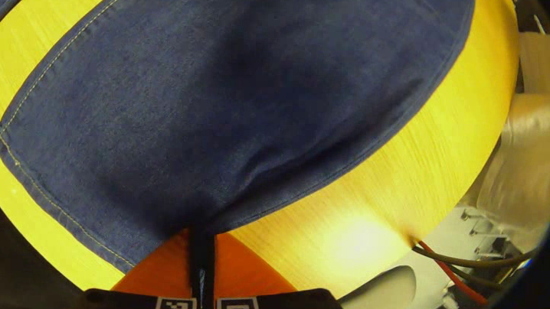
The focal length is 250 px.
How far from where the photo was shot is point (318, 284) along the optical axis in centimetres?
16.0

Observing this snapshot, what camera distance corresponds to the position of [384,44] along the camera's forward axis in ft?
0.42

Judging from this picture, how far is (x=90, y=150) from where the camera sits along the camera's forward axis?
0.11m

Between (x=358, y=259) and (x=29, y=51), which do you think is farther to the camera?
(x=358, y=259)

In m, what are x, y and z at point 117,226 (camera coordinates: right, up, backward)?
(-0.090, -0.053, -0.119)

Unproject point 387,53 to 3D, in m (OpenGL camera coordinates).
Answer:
(0.076, 0.066, -0.131)

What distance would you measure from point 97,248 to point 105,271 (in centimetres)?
2.7

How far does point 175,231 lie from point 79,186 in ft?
0.22

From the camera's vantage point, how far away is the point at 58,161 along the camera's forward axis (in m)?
0.10

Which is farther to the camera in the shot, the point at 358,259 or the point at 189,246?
the point at 358,259

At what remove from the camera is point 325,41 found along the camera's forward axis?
122 mm

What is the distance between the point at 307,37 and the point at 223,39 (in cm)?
4.6

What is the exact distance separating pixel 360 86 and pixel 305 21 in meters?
0.05

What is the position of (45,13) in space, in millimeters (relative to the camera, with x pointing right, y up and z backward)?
(-143, 107, -80)

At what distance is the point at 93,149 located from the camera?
109mm

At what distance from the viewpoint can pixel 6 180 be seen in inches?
3.73

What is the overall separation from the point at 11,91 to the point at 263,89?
17.0cm

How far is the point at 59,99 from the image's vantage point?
0.10 m

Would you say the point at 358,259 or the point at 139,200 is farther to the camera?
the point at 358,259

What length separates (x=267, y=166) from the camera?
0.426ft

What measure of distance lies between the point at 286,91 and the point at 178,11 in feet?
0.25
